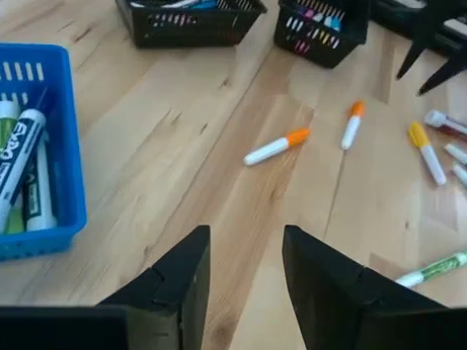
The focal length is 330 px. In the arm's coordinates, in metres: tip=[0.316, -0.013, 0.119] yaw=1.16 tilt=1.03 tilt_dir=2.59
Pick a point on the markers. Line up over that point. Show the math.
Markers: pixel (4, 161)
Going straight down, the gripper lands at: (189, 335)
Gap right in the image ≈ -0.128 m
Gap up in the image ≈ 0.083 m
Image right, in the arm's axes = (cos(yaw), sin(yaw)) = (cos(1.16), sin(1.16)) = (0.399, 0.917)
Image up, in the arm's axes = (-sin(yaw), cos(yaw)) = (-0.917, 0.399)
Move = gap right * image right + gap up * image up = -0.128 * (0.399, 0.917) + 0.083 * (-0.917, 0.399) = (-0.127, -0.084) m
Target = tip + move = (0.316, -0.013) + (-0.127, -0.084) = (0.189, -0.097) m
Length of the move = sqrt((-0.127)^2 + (-0.084)^2) = 0.152 m
Already lined up (within 0.02 m)? 0.152 >= 0.02, so no
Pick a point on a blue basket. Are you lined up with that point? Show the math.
Blue basket: pixel (66, 120)
Going straight down, the gripper lands at: (189, 335)
Gap right in the image ≈ -0.097 m
Gap up in the image ≈ 0.114 m
Image right, in the arm's axes = (cos(yaw), sin(yaw)) = (cos(1.16), sin(1.16)) = (0.399, 0.917)
Image up, in the arm's axes = (-sin(yaw), cos(yaw)) = (-0.917, 0.399)
Move = gap right * image right + gap up * image up = -0.097 * (0.399, 0.917) + 0.114 * (-0.917, 0.399) = (-0.143, -0.043) m
Target = tip + move = (0.316, -0.013) + (-0.143, -0.043) = (0.173, -0.056) m
Length of the move = sqrt((-0.143)^2 + (-0.043)^2) = 0.149 m
Lined up (within 0.02 m)? 0.149 >= 0.02, so no
